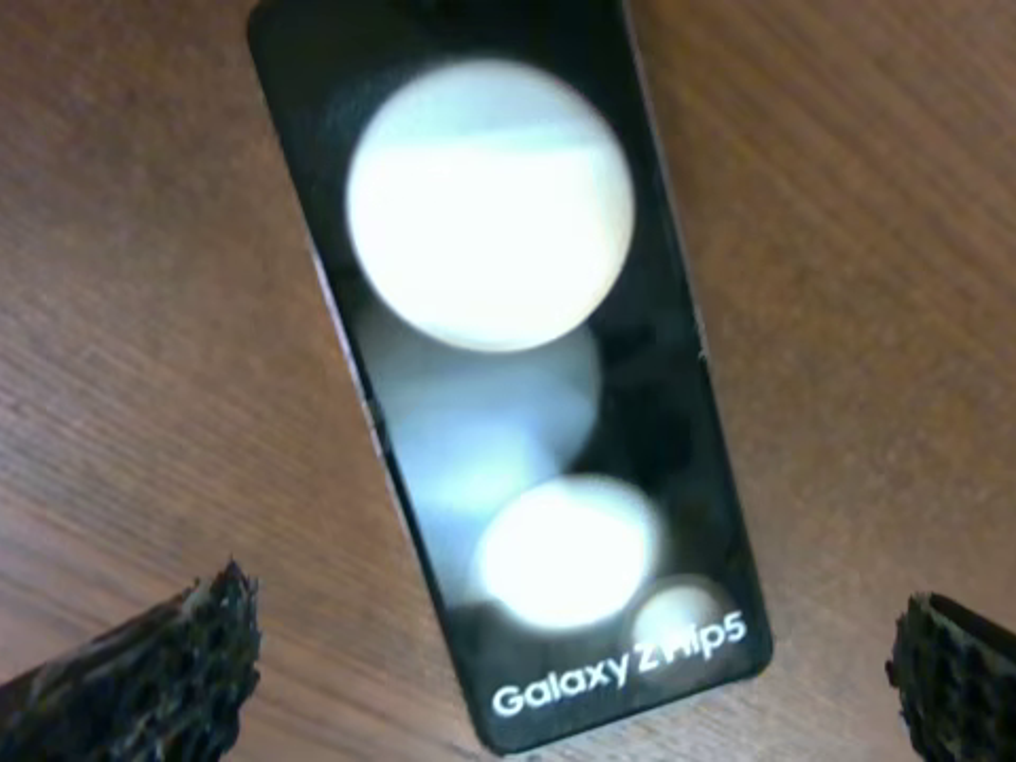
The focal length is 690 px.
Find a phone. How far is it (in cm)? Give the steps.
Pixel: (458, 106)
Edges: (359, 387), (687, 285)
Apparent size = sqrt((687 - 359)^2 + (387 - 285)^2) = 343 px
Physical size: about 7.4 cm
Distance from the camera = focal length * physical size / apparent size = 690 * 7.4 / 343 = 14.9 cm
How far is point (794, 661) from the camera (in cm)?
17.5
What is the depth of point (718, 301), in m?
0.161
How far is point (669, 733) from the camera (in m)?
0.172
